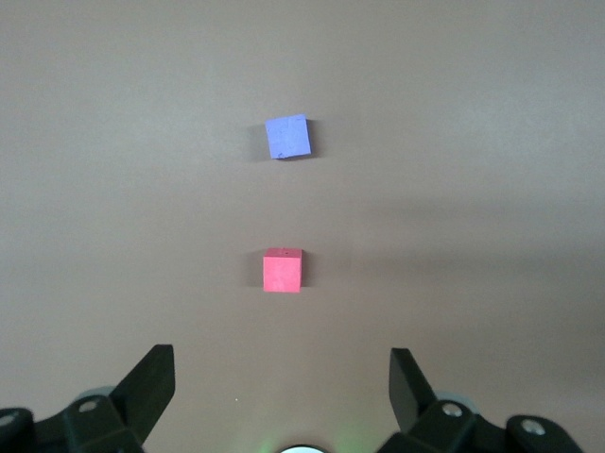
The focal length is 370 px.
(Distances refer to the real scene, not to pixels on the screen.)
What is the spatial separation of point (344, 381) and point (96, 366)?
475mm

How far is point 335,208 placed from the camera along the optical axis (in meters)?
0.630

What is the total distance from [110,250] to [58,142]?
0.669 feet

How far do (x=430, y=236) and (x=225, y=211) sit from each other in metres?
0.358

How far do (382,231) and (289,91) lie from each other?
0.927 ft

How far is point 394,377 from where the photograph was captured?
14.8 centimetres

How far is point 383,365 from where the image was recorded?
681 millimetres

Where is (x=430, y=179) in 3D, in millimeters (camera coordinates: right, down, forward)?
(211, -86, 617)

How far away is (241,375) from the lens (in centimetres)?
69.2

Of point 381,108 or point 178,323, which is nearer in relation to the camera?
point 381,108

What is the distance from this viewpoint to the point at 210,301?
0.667 metres

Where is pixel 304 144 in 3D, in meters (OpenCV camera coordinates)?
(-0.001, -0.130, 0.556)

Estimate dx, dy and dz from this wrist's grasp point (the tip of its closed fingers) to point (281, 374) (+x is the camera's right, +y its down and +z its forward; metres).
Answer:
(-0.035, 0.209, 0.526)

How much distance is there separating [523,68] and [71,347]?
3.073ft

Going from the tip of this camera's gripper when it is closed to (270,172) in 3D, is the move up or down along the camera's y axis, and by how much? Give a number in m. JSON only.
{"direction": "up", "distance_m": 0.161}

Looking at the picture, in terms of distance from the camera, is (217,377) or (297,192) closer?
(297,192)

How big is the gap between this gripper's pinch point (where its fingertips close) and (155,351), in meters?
0.056

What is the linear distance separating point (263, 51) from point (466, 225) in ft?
1.465

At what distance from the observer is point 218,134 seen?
61.3cm

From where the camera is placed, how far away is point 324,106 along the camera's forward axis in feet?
1.970

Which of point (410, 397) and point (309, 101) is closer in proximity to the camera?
point (410, 397)

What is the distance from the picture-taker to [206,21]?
58.1 cm

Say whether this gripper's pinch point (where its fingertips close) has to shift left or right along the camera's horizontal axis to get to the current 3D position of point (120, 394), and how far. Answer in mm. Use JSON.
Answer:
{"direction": "left", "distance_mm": 48}

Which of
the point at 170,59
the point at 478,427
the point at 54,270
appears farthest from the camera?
the point at 54,270

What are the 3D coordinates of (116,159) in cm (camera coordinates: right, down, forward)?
(-32.4, -12.3, 62.5)

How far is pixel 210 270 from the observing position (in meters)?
0.656

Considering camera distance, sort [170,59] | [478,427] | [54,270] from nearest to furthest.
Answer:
[478,427] → [170,59] → [54,270]
